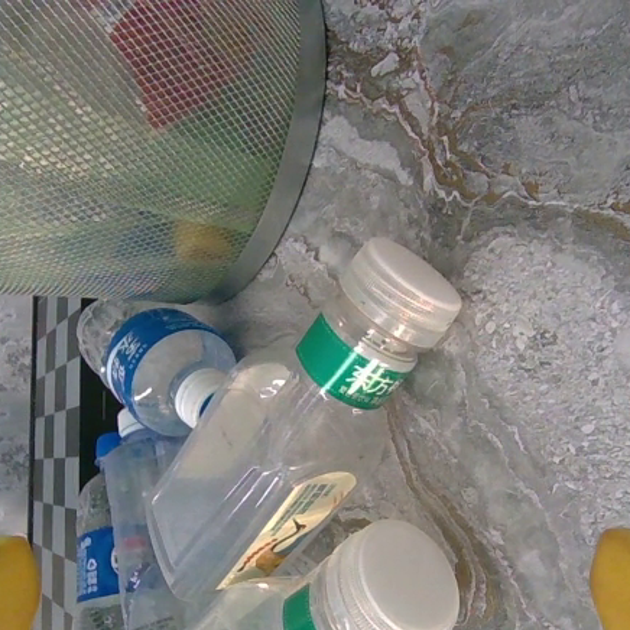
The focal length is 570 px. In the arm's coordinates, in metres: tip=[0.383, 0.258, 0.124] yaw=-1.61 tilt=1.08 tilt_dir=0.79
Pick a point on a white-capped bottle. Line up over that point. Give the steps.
White-capped bottle: at (289, 434)
Where the gripper would land: (623, 514)
Error right in the picture: about -0.089 m
Error up in the picture: about 0.026 m
Picture right, in the arm's axes = (cos(yaw), sin(yaw)) = (cos(-1.61), sin(-1.61)) = (-0.039, -0.999)
Picture up, in the arm's axes = (-sin(yaw), cos(yaw)) = (0.999, -0.039)
Move = error right * picture right + error up * picture up = -0.089 * (-0.039, -0.999) + 0.026 * (0.999, -0.039) = (0.029, 0.088) m
Goal = tip + move = (0.383, 0.258) + (0.029, 0.088) = (0.412, 0.346) m
Distance to move = sqrt(0.029^2 + 0.088^2) = 0.093 m
Lined up before moving (within 0.02 m)? 0.093 >= 0.02, so no
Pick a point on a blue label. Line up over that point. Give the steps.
Blue label: at (97, 567)
Where the gripper would land: (623, 514)
Error right in the picture: about -0.300 m
Error up in the picture: about -0.048 m
Picture right, in the arm's axes = (cos(yaw), sin(yaw)) = (cos(-1.61), sin(-1.61)) = (-0.039, -0.999)
Picture up, in the arm's axes = (-sin(yaw), cos(yaw)) = (0.999, -0.039)
Move = error right * picture right + error up * picture up = -0.300 * (-0.039, -0.999) + (-0.048) * (0.999, -0.039) = (-0.036, 0.302) m
Goal = tip + move = (0.383, 0.258) + (-0.036, 0.302) = (0.347, 0.560) m
Distance to move = sqrt((-0.036)^2 + 0.302^2) = 0.304 m
Lined up before moving (within 0.02 m)? 0.304 >= 0.02, so no
